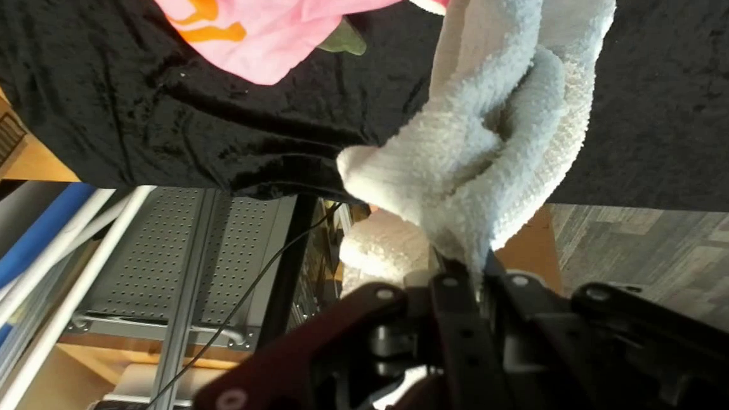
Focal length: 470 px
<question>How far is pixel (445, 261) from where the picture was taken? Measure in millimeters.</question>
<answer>That's 143 mm.</answer>
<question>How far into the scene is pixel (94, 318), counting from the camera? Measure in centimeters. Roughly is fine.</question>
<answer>124 cm, roughly.</answer>
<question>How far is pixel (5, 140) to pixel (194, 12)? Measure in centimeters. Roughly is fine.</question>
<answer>Somewhere around 46 cm.</answer>
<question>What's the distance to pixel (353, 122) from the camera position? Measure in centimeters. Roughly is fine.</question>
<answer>About 57 cm from the camera.</answer>
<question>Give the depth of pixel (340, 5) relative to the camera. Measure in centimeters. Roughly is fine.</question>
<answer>Pixel (340, 5) sits about 35 cm away.</answer>
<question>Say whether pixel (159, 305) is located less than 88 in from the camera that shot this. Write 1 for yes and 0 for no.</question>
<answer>1</answer>
